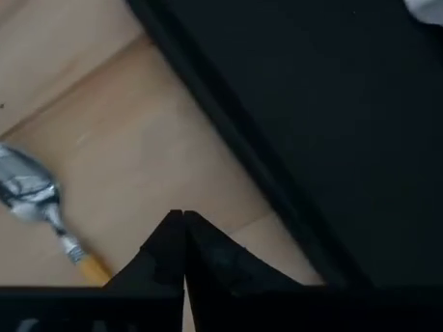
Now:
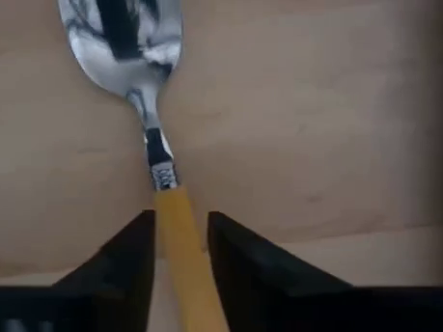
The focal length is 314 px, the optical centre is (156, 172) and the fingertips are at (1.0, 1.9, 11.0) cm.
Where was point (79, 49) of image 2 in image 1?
[15, 207]
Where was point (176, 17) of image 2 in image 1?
[39, 175]
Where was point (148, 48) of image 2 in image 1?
[32, 196]
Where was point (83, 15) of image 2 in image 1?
[7, 191]
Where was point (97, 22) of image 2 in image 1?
[16, 190]
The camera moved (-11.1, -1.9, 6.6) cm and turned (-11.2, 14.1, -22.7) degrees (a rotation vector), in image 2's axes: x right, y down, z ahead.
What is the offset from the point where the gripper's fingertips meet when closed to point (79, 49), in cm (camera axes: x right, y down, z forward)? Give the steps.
Match in image 1: (15, 207)
Lens distortion: small
Without the rotation = (15, 207) rotated by (11.2, -14.1, 22.7) degrees = (-83, 63)
Shift in x = -83 - 79 = -162 px
Pixels from centre = -83 - 156 = -239 px
Depth = (focal length × move right - pixels from centre × move ahead) / shift = (314 × (-11.1) - (-239) × 6.6) / (-162) = (-3485.4 - (-1577.4)) / (-162) = -1908 / (-162) = 11.8 cm
Right of the camera = (x - centre x) × depth / focal length = (79 - 156) × 11.8 / 314 = -2.9 cm
Down from the camera = (y - centre y) × depth / focal length = (49 - 172) × 11.8 / 314 = -4.6 cm
From the fingertips = (right, down, depth) - fingertips = (-2.9, -4.6, 11.8) - (1.0, 1.9, 11.0) = (-3.9, -6.5, 0.8) cm
Between the fingers? no
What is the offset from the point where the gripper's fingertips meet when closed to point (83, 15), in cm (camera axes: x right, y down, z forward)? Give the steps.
Match in image 1: (7, 191)
Lens distortion: small
Without the rotation = (7, 191) rotated by (11.2, -14.1, 22.7) degrees = (-88, 40)
Shift in x = -88 - 83 = -171 px
Pixels from centre = -88 - 156 = -244 px
Depth = (focal length × move right - pixels from centre × move ahead) / shift = (314 × (-11.1) - (-244) × 6.6) / (-171) = (-3485.4 - (-1610.4)) / (-171) = -1875 / (-171) = 11.0 cm
Right of the camera = (x - centre x) × depth / focal length = (83 - 156) × 11.0 / 314 = -2.6 cm
Down from the camera = (y - centre y) × depth / focal length = (15 - 172) × 11.0 / 314 = -5.5 cm
From the fingertips = (right, down, depth) - fingertips = (-2.6, -5.5, 11.0) - (1.0, 1.9, 11.0) = (-3.6, -7.4, 0.0) cm
Between the fingers? no
